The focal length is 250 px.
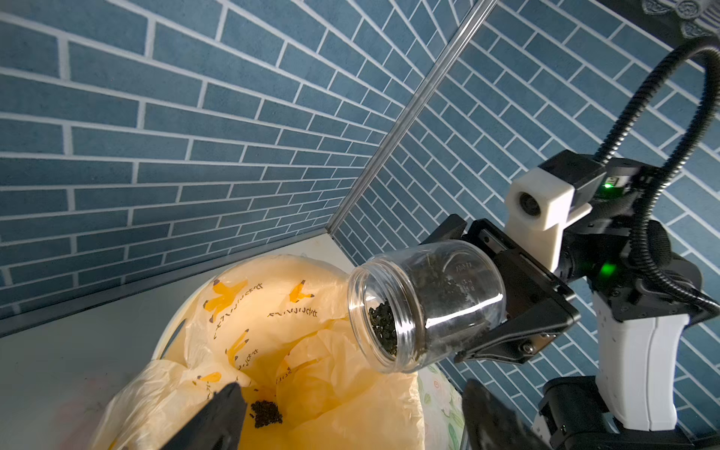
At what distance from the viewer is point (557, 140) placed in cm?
61.2

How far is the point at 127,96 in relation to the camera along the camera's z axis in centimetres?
27.9

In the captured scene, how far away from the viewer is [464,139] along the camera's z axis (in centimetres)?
71.8

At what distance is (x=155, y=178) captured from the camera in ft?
1.21

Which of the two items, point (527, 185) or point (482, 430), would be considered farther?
point (527, 185)

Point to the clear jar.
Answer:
[425, 304]

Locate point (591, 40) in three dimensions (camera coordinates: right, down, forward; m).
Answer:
(0.524, -0.412, 0.553)

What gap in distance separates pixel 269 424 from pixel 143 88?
1.633 ft

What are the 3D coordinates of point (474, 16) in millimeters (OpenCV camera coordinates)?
(308, -531, 636)

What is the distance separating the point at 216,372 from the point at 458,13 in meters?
0.82

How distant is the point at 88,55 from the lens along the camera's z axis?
238mm

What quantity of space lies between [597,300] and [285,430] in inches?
18.07

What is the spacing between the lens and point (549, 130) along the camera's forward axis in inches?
24.28

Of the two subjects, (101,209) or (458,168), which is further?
(458,168)

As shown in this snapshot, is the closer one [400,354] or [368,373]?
[400,354]

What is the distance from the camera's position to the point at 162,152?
0.35 metres

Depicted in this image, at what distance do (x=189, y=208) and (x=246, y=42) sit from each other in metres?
0.28

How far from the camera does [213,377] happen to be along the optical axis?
240 millimetres
